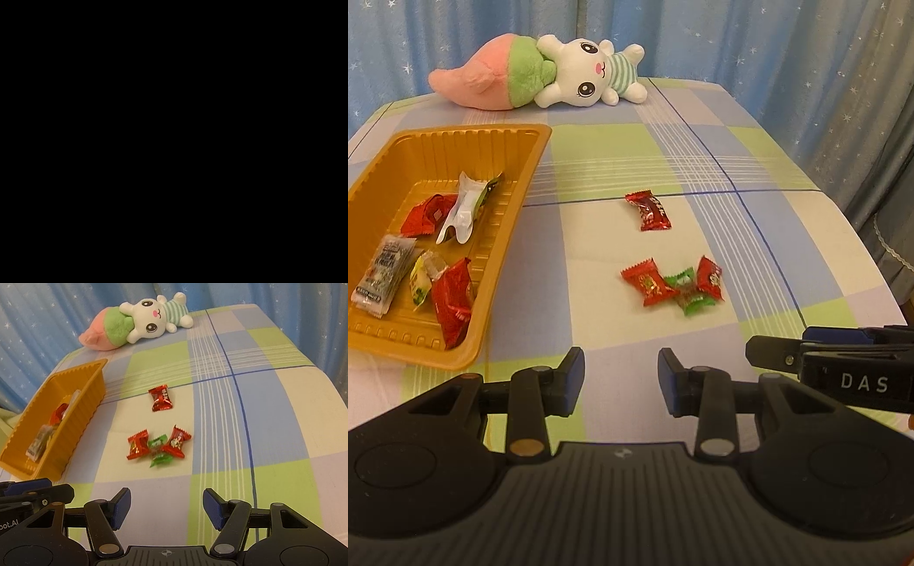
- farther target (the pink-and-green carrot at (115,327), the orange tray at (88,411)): pink-and-green carrot
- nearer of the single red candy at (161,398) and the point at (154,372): single red candy at (161,398)
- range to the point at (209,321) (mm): 503
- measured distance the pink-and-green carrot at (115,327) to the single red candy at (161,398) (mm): 306
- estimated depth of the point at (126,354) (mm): 505
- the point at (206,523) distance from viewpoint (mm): 186
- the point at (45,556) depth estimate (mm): 41
